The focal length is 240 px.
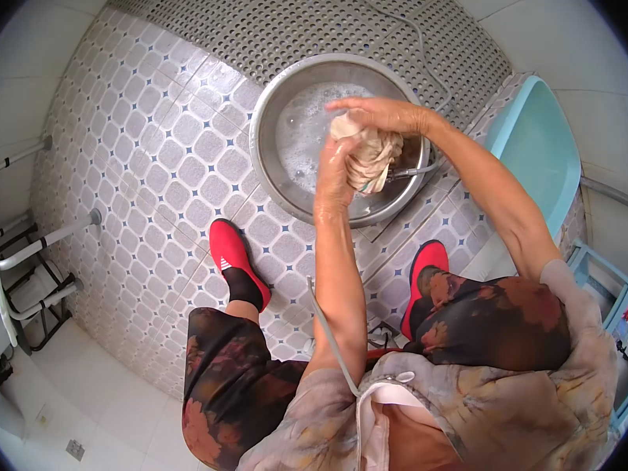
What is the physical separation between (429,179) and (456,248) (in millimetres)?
175

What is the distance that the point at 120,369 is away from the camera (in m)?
0.746

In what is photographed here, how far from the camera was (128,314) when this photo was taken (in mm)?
638

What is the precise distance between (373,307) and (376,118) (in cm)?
39.9

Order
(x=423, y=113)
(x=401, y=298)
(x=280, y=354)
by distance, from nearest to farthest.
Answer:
1. (x=423, y=113)
2. (x=401, y=298)
3. (x=280, y=354)

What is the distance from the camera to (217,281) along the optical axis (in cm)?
61.1

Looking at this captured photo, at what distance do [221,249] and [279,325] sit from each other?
293 millimetres

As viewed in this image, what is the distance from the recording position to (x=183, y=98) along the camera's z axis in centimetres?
43.1

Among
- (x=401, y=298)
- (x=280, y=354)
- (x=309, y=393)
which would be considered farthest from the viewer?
(x=280, y=354)

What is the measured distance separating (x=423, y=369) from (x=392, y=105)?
1.091ft

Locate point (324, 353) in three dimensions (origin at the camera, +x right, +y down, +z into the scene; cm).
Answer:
(1.6, 15.8, 29.8)

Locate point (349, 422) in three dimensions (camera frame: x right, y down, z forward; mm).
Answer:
(38, 192, 192)

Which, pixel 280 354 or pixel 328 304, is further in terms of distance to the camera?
pixel 280 354

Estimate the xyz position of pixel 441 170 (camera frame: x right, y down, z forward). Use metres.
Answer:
(0.299, -0.152, 0.496)

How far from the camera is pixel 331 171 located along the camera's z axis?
1.018 feet

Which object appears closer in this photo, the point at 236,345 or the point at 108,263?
the point at 236,345

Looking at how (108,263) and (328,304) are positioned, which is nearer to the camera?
(328,304)

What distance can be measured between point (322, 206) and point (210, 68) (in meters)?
0.420

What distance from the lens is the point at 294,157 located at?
0.470m

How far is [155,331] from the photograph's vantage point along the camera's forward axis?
26.24 inches

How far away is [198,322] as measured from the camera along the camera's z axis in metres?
0.316

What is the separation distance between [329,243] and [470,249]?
1.232 ft

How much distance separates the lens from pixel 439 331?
0.689 feet
